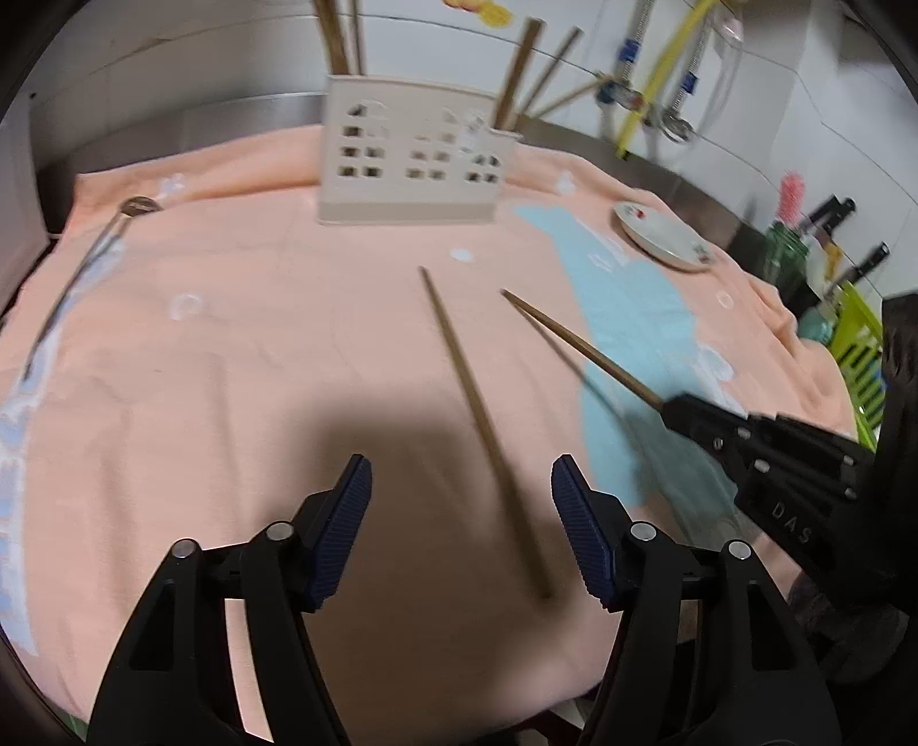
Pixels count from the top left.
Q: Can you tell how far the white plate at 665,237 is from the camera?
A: about 49.5 cm
